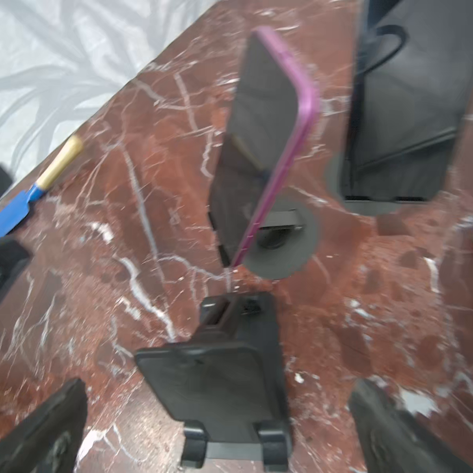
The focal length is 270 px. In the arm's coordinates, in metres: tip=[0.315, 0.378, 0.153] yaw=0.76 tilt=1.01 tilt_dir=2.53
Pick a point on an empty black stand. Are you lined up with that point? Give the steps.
Empty black stand: pixel (228, 376)
Where the gripper would land, going straight down: (248, 394)
Error right in the image ≈ -0.009 m
Error up in the image ≈ 0.007 m
Image right, in the arm's axes = (cos(yaw), sin(yaw)) = (cos(0.76), sin(0.76)) = (0.725, 0.689)
Image up, in the arm's axes = (-sin(yaw), cos(yaw)) = (-0.689, 0.725)
Move = error right * image right + error up * image up = -0.009 * (0.725, 0.689) + 0.007 * (-0.689, 0.725) = (-0.011, -0.001) m
Goal = tip + move = (0.315, 0.378) + (-0.011, -0.001) = (0.304, 0.377) m
Length of the move = sqrt((-0.011)^2 + (-0.001)^2) = 0.011 m
Lined up (within 0.02 m)? 0.011 < 0.02, so yes
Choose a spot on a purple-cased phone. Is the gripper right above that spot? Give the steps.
Purple-cased phone: pixel (264, 135)
Where the gripper would land, going straight down: (248, 394)
Error right in the image ≈ 0.026 m
Error up in the image ≈ 0.115 m
Image right, in the arm's axes = (cos(yaw), sin(yaw)) = (cos(0.76), sin(0.76)) = (0.725, 0.689)
Image up, in the arm's axes = (-sin(yaw), cos(yaw)) = (-0.689, 0.725)
Move = error right * image right + error up * image up = 0.026 * (0.725, 0.689) + 0.115 * (-0.689, 0.725) = (-0.060, 0.101) m
Goal = tip + move = (0.315, 0.378) + (-0.060, 0.101) = (0.255, 0.479) m
Length of the move = sqrt((-0.060)^2 + 0.101^2) = 0.117 m
Lined up (within 0.02 m)? 0.117 >= 0.02, so no
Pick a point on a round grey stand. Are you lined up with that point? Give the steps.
Round grey stand: pixel (284, 248)
Where the gripper would land, going straight down: (248, 394)
Error right in the image ≈ 0.025 m
Error up in the image ≈ 0.116 m
Image right, in the arm's axes = (cos(yaw), sin(yaw)) = (cos(0.76), sin(0.76)) = (0.725, 0.689)
Image up, in the arm's axes = (-sin(yaw), cos(yaw)) = (-0.689, 0.725)
Move = error right * image right + error up * image up = 0.025 * (0.725, 0.689) + 0.116 * (-0.689, 0.725) = (-0.062, 0.101) m
Goal = tip + move = (0.315, 0.378) + (-0.062, 0.101) = (0.253, 0.479) m
Length of the move = sqrt((-0.062)^2 + 0.101^2) = 0.119 m
Lined up (within 0.02 m)? 0.119 >= 0.02, so no
